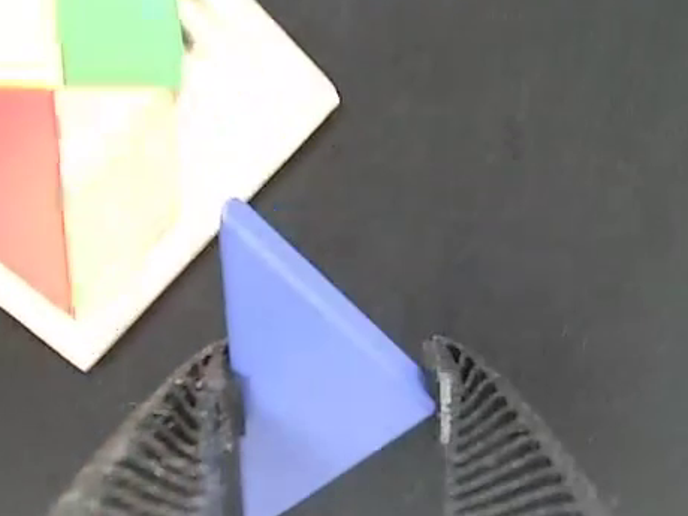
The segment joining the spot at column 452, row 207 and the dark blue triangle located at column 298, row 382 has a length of 14.3 centimetres.
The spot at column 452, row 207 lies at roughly 25.4 centimetres from the camera.
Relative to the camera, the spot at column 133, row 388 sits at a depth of 22.7 centimetres.
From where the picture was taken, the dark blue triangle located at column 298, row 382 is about 12.7 centimetres away.
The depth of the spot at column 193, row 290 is 23.0 centimetres.
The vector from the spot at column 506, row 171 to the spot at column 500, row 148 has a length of 0.9 centimetres.
